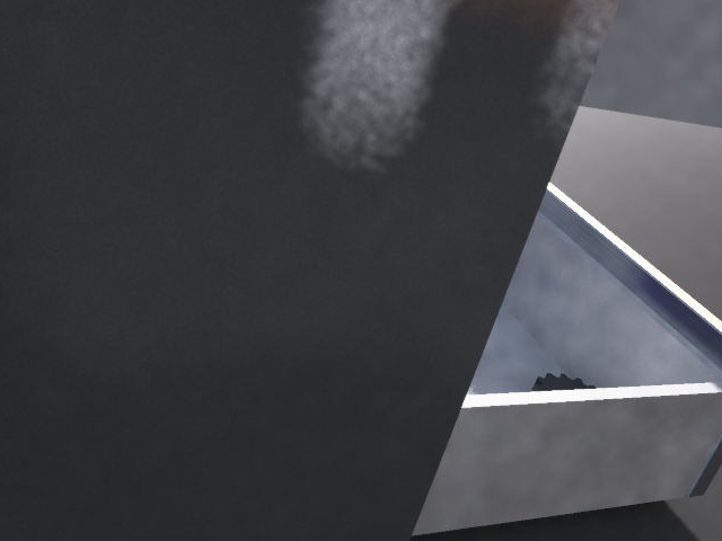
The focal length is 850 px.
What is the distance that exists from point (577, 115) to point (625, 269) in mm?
795

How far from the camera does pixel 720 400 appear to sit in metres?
0.436

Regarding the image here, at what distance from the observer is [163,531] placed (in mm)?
304

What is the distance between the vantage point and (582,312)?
0.543 meters

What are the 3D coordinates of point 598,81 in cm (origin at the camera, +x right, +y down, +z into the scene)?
(8.4, -6.7, 29.6)

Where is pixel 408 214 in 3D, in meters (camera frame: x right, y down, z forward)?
(0.015, -0.018, 0.271)

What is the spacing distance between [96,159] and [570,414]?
0.256 m

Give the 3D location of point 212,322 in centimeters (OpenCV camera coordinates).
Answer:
(-4.6, 1.6, 26.5)

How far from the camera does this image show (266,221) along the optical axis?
253mm

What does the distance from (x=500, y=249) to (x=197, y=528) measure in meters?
0.148

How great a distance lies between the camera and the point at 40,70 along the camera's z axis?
8.14 inches

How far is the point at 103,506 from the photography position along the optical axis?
0.943 ft

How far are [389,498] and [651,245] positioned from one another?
1.961ft

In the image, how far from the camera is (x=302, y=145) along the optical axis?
24.4 centimetres

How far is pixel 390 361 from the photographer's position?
0.303 meters

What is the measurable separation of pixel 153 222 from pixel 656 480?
1.083 feet

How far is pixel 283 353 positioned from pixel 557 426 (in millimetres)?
168

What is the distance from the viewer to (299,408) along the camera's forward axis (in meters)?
0.298
